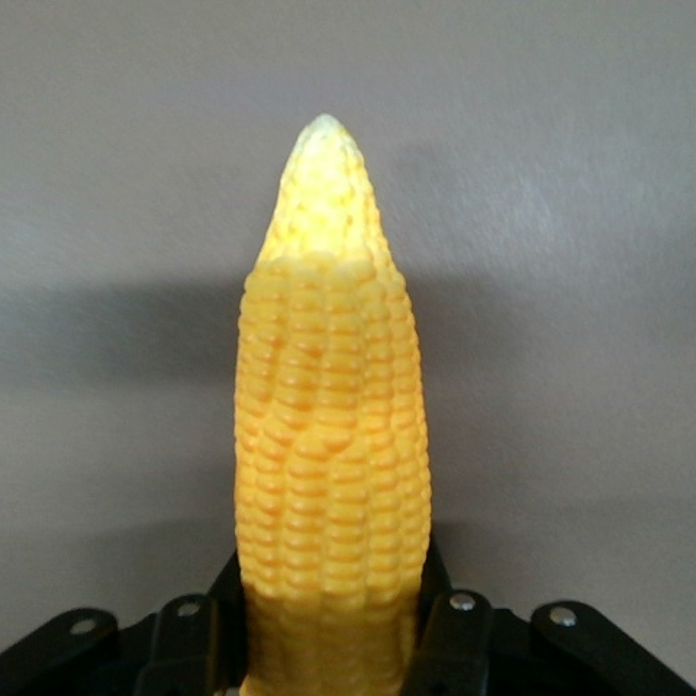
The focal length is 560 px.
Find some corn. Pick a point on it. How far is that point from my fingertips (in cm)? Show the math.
Where the fingertips would meet: at (340, 554), depth ≈ 16.4 cm
Corn: at (334, 493), depth ≈ 11.5 cm
Ahead = object depth - fingertip depth = 11.5 - 16.4 = -4.9 cm
Right of the fingertips ≈ 0.2 cm
Down from the fingertips ≈ -3.0 cm
Total distance = sqrt(ahead^2 + right^2 + down^2) = sqrt((-4.9)^2 + 0.2^2 + (-3.0)^2) = 5.7 cm
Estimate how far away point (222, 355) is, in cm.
14.5
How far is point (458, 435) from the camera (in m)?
0.15
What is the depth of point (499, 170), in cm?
13.5
